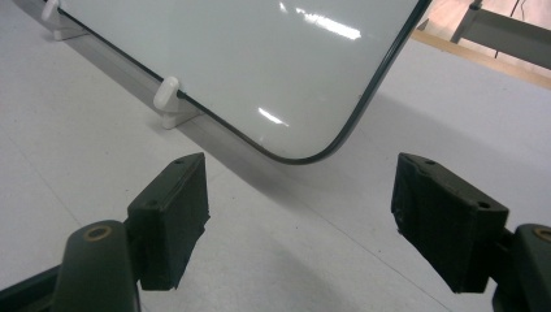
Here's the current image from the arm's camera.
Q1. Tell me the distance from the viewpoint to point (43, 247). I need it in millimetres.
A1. 135

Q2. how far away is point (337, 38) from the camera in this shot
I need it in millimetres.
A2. 142

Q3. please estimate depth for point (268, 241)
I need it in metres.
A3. 0.149

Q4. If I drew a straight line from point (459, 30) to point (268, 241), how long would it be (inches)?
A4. 67.9

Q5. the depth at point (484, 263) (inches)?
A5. 2.7

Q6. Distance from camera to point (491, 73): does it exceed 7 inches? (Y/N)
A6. Y

